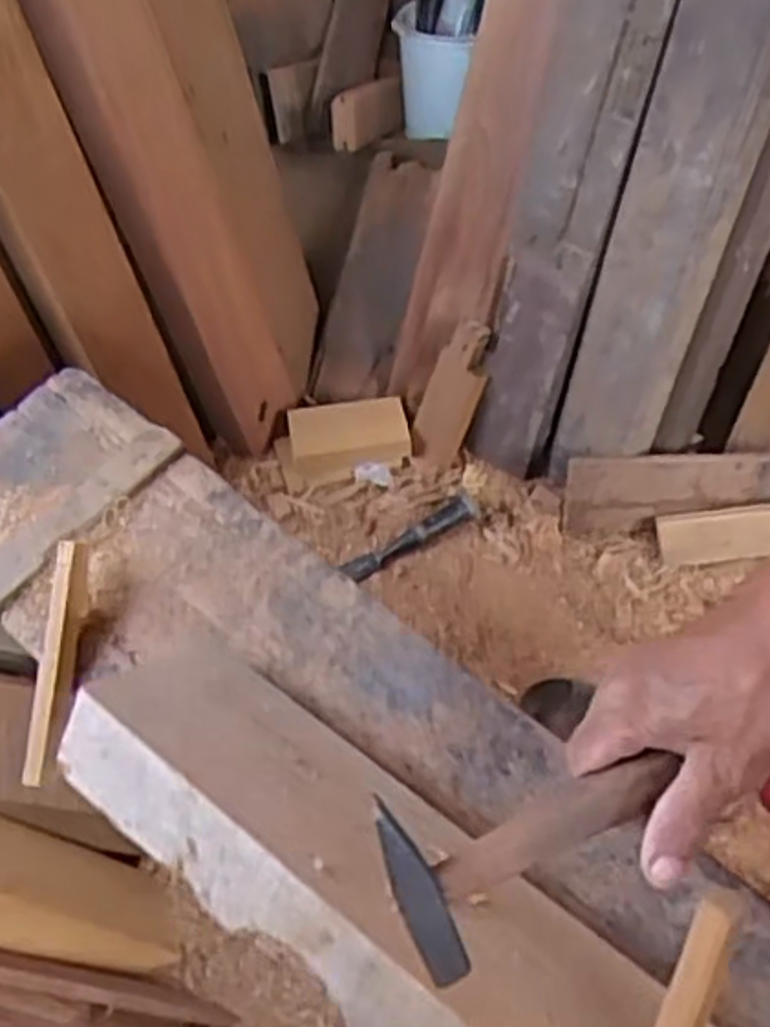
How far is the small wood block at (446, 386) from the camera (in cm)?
148.6
